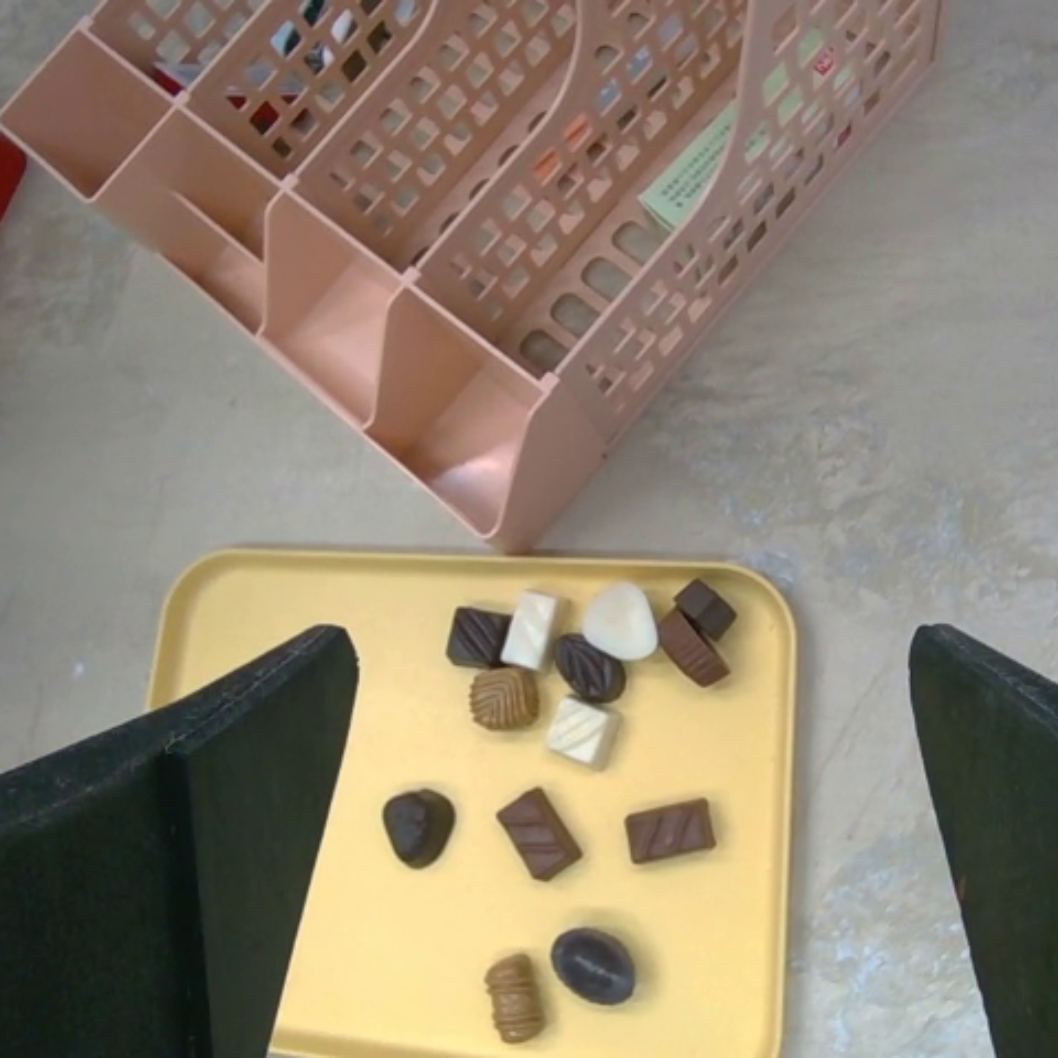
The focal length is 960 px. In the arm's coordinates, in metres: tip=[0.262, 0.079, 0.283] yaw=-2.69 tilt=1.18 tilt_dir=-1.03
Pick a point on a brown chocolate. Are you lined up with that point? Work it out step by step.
Brown chocolate: pixel (695, 660)
Spot straight below the gripper: (769, 750)
Gap right in the image ≈ -0.027 m
Gap up in the image ≈ 0.036 m
Image right, in the arm's axes = (cos(yaw), sin(yaw)) = (cos(-2.69), sin(-2.69)) = (-0.900, -0.436)
Image up, in the arm's axes = (-sin(yaw), cos(yaw)) = (0.436, -0.900)
Move = gap right × image right + gap up × image up = -0.027 × (-0.900, -0.436) + 0.036 × (0.436, -0.900) = (0.040, -0.021) m
Target = tip + move = (0.262, 0.079) + (0.040, -0.021) = (0.302, 0.058) m
Length of the move = √(0.040² + (-0.021)²) = 0.045 m
Lined up (within 0.02 m)? 0.045 ≥ 0.02, so no
